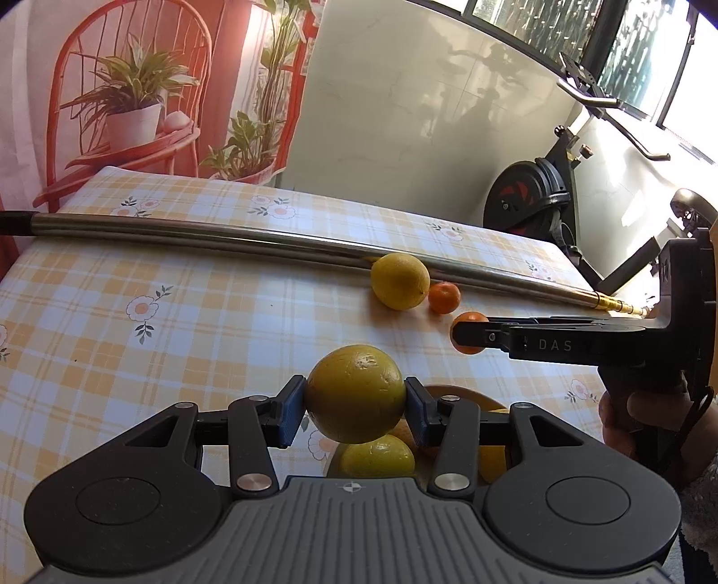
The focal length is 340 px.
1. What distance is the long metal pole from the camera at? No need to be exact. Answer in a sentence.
The long metal pole appears at a camera distance of 30 centimetres.
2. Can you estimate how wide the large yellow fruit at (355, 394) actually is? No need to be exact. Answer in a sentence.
To grasp the large yellow fruit at (355, 394), the gripper must open about 4 centimetres.
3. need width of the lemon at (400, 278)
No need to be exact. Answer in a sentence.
A grasp on the lemon at (400, 278) requires a jaw opening of about 6 centimetres.
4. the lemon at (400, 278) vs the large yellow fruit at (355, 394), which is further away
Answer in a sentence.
Checking the lemon at (400, 278) against the large yellow fruit at (355, 394), the farther from the camera turns out to be the lemon.
